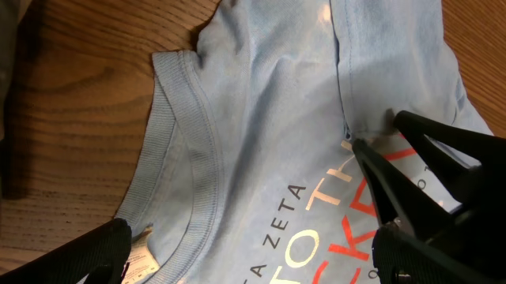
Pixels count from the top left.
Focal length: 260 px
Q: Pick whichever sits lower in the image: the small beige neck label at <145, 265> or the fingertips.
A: The small beige neck label at <145, 265>.
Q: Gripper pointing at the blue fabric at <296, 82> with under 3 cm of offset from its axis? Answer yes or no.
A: No.
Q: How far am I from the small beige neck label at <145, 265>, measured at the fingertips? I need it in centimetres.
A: 12.1 cm.
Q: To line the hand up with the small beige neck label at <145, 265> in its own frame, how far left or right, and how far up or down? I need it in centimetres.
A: 7.4 cm left and 8.1 cm down.
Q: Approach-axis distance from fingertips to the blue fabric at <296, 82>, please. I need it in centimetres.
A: 10.9 cm.
